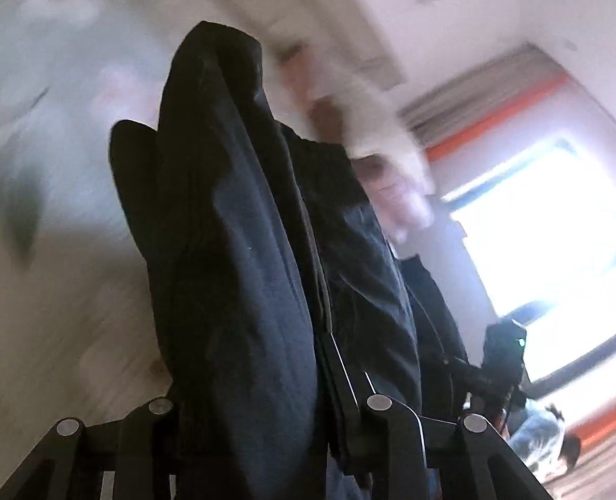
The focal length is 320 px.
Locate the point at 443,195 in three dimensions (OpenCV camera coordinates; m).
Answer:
(0.971, -0.390, 2.121)

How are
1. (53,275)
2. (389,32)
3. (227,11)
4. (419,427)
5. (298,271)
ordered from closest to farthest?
1. (419,427)
2. (298,271)
3. (53,275)
4. (227,11)
5. (389,32)

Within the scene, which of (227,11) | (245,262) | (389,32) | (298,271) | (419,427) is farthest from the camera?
(389,32)

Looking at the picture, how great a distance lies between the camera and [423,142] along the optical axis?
85.41 inches

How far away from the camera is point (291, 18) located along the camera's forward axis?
1.37 metres

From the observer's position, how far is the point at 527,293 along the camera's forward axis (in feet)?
5.76

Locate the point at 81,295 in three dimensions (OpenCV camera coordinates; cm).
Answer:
(-16.0, 3.2, 18.4)

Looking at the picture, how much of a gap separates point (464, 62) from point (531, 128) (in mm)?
720

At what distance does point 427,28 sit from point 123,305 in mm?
2371

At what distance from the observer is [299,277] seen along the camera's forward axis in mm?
118

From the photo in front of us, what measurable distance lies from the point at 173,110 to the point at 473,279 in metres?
2.11

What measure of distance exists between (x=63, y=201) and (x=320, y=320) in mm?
224

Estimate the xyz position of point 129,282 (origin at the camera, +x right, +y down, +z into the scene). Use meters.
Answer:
(-0.143, 0.026, 0.228)

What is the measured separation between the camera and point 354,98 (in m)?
1.25

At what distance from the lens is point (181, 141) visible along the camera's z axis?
99 mm

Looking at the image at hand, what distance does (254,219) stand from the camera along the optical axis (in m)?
0.10

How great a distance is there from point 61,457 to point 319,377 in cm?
7.9

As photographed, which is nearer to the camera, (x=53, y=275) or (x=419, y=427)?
(x=419, y=427)

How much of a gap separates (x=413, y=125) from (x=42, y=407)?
8.555 feet

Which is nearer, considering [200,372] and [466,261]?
[200,372]

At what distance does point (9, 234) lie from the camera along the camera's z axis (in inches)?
5.75

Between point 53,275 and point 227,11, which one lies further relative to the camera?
point 227,11

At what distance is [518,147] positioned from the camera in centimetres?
185.5
